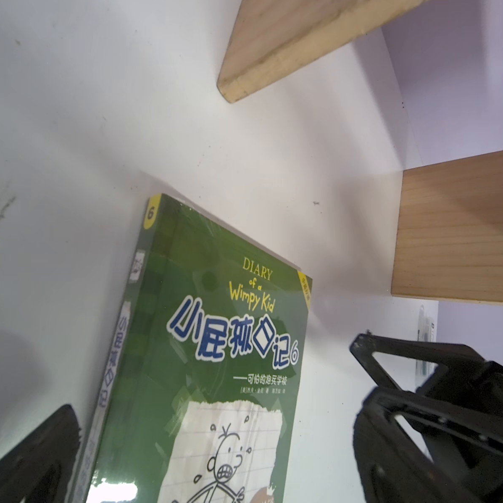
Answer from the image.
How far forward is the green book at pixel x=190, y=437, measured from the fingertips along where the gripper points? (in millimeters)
22mm
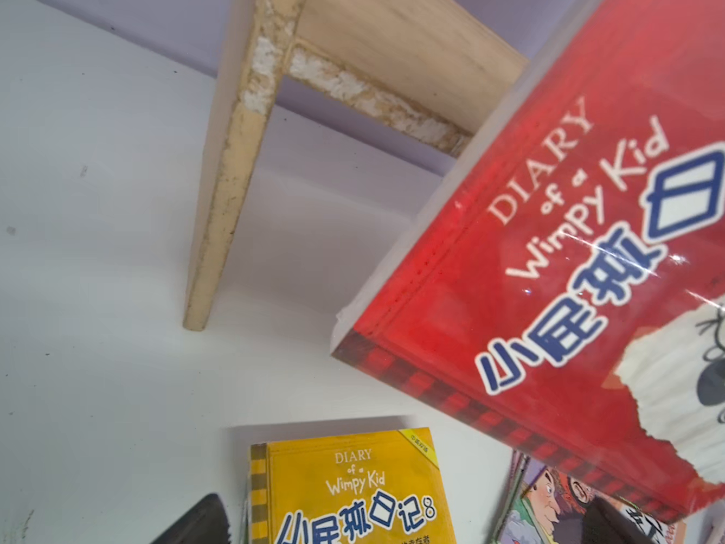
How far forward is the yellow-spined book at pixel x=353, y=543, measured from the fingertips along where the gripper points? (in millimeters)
85mm
